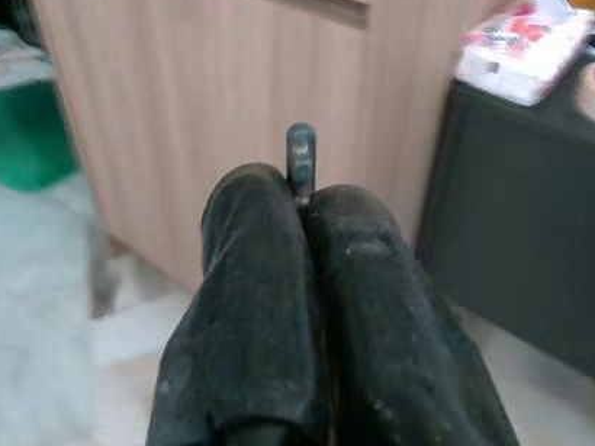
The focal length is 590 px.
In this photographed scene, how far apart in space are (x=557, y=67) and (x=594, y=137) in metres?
0.088

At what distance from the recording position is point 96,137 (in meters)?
0.957

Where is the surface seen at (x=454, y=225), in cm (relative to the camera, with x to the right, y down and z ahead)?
(21.3, 0.3, 81.6)

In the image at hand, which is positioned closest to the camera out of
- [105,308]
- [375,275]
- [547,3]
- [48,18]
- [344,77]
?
[375,275]

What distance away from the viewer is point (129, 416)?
0.996m

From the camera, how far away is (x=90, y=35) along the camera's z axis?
793mm

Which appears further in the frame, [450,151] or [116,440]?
[116,440]

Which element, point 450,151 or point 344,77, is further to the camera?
point 450,151

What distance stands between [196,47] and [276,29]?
13.4cm

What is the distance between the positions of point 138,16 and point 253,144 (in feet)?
0.697

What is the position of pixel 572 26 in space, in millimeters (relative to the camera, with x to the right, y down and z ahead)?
(318, -228, 681)

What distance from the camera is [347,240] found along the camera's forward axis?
7.4 centimetres

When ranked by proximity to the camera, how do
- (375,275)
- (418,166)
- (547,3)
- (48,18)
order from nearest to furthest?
(375,275)
(547,3)
(418,166)
(48,18)

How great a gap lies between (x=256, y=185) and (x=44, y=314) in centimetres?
117.4

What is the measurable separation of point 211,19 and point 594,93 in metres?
0.422

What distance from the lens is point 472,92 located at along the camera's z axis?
2.231 feet

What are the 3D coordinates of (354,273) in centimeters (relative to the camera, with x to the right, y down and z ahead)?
(0.6, 0.6, 6.7)

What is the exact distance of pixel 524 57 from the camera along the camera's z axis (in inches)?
25.14

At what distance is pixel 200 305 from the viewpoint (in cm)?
6.4

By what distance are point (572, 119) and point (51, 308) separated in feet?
3.192

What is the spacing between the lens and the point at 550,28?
65.3cm

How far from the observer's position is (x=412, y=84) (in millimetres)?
615

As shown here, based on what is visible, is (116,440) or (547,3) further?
(116,440)
